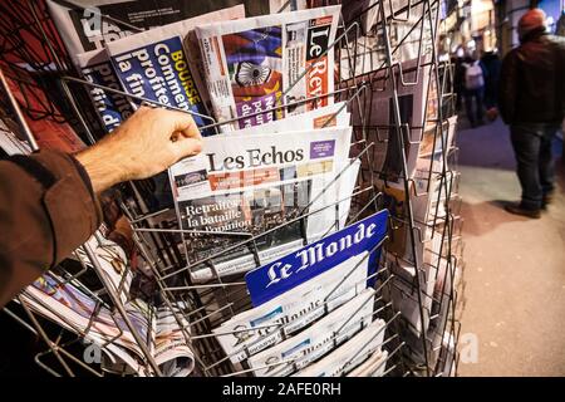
Input: What is the distance between the camera and the folded newspaper near x=256, y=196? (Unit: centimeters)
Output: 60.0 cm
Input: longest dimension the folded newspaper near x=256, y=196
(Unit: centimeters)
Output: 30.9 cm
Input: Measure how far the folded newspaper near x=256, y=196 and the blue newspaper banner near x=318, y=259 are from each other. (Unit: centimeters)
Output: 16.3 cm
Input: what depth is the blue newspaper banner near x=318, y=259 at
(Unit: centimeters)
Output: 64.7 cm
